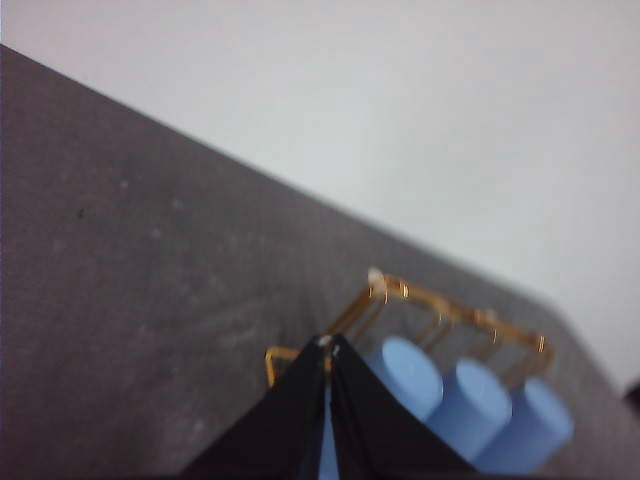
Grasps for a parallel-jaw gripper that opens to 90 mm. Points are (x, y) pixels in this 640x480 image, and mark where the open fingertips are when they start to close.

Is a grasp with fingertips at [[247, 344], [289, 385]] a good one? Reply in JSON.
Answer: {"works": true}

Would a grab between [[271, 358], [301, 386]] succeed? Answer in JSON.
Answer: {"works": false, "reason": "finger_hits_object"}

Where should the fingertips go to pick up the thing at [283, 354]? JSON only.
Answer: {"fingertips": [[257, 346], [286, 373]]}

